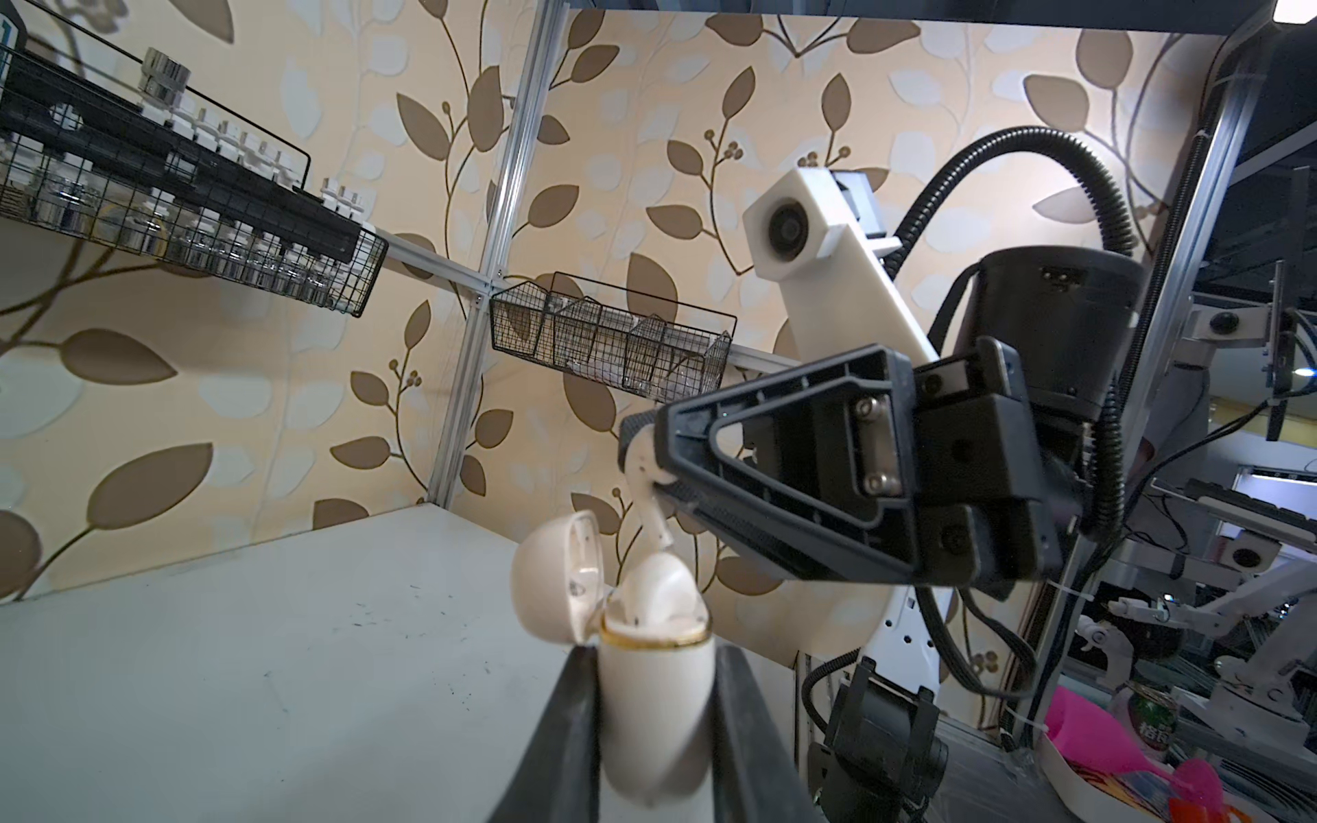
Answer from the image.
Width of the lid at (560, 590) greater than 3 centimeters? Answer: No.
